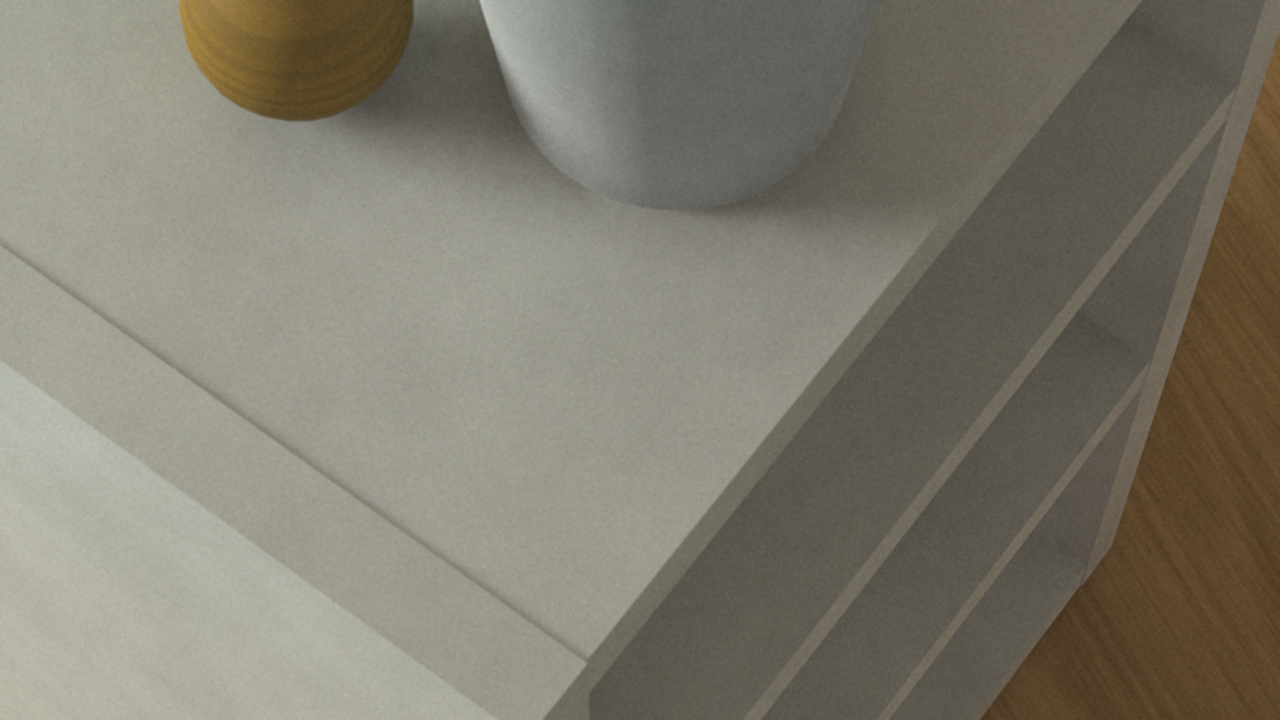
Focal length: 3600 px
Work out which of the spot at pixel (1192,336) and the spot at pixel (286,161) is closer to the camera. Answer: Looks like the spot at pixel (286,161).
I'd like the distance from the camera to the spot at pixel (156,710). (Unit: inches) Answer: Maybe 29.7 inches.
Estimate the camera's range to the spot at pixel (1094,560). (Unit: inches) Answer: About 42.0 inches from the camera.
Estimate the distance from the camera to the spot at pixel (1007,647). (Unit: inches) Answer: Close to 41.4 inches.
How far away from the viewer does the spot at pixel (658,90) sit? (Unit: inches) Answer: About 22.4 inches from the camera.
